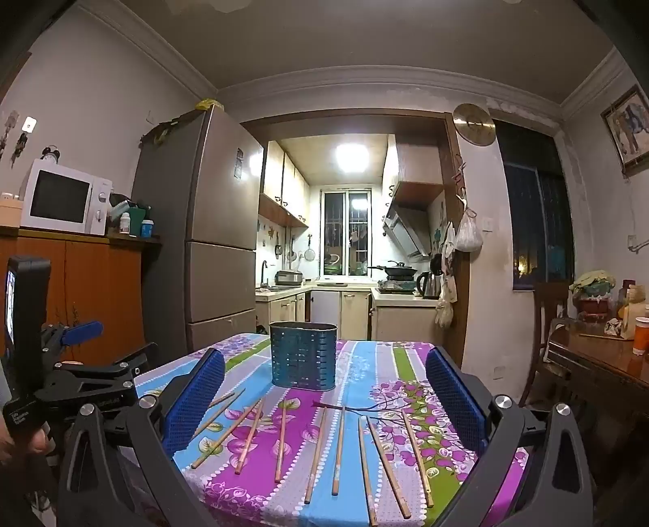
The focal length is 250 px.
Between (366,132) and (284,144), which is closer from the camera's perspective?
(366,132)

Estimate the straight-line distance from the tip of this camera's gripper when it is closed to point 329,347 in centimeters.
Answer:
39.7

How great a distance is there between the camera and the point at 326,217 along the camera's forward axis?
380.8cm

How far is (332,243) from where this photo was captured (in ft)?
12.509

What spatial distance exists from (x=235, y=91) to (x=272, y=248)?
82.66 inches

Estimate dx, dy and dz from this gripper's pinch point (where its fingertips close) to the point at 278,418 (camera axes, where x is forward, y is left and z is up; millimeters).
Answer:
(253, 79, -212)

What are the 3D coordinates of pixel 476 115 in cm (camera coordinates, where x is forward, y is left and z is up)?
(127.4, -111.4, 116.4)

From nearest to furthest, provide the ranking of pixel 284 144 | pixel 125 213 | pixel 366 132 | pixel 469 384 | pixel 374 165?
pixel 469 384 < pixel 125 213 < pixel 366 132 < pixel 284 144 < pixel 374 165

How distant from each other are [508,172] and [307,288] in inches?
99.04

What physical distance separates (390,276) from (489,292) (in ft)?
3.628

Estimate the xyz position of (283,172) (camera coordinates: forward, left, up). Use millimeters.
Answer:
(2526, 427, 1119)

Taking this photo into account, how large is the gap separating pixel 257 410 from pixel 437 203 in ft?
6.910

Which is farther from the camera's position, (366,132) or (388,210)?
(388,210)

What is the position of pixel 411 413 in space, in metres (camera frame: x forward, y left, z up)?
(0.384, -0.161, -0.250)

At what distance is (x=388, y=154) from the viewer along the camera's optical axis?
7.611 feet

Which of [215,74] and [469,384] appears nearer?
[469,384]

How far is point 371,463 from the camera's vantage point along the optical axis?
0.851ft

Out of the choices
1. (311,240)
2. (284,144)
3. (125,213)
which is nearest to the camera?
(125,213)

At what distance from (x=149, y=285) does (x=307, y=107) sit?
5.129 feet

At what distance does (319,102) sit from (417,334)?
1837mm

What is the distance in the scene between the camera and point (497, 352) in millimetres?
1315

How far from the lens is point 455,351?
144.3cm

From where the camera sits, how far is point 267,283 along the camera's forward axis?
9.675ft

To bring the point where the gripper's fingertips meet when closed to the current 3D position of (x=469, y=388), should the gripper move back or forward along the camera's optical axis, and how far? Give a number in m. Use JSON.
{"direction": "back", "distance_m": 0.049}

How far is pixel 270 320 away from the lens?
6.245ft

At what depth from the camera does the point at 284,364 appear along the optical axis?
1.694ft

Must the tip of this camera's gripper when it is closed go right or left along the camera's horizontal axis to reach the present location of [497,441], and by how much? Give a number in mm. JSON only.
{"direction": "right", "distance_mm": 52}
